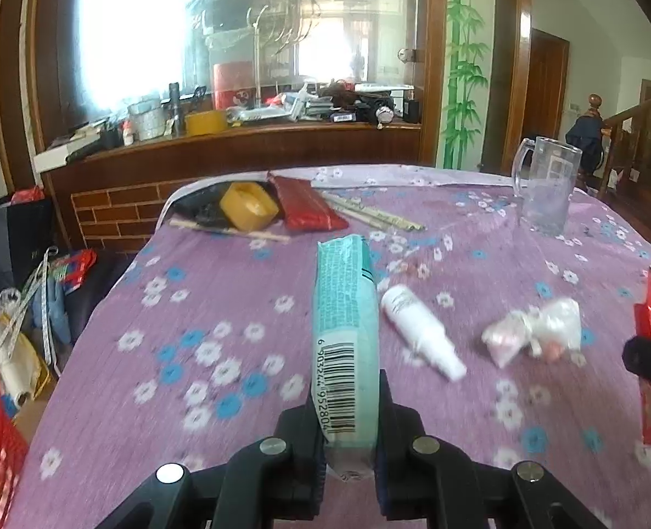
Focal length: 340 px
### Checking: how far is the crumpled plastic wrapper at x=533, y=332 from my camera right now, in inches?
It's 9.5 inches away.

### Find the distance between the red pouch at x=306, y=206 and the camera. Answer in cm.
Estimated at 46.3 centimetres.

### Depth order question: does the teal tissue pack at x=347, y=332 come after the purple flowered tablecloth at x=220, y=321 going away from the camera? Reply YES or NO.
NO

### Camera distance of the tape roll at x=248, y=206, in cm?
Around 42.8 centimetres.

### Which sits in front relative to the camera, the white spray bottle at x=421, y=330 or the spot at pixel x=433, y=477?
The spot at pixel x=433, y=477 is in front.

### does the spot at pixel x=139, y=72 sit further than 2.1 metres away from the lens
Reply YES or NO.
NO

